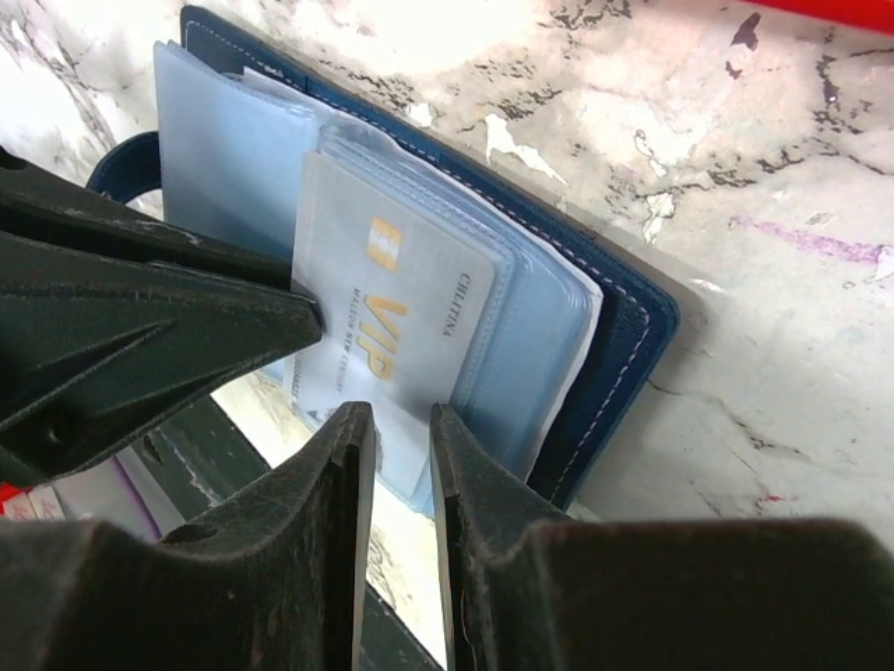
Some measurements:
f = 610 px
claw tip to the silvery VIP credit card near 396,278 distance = 3.4 cm
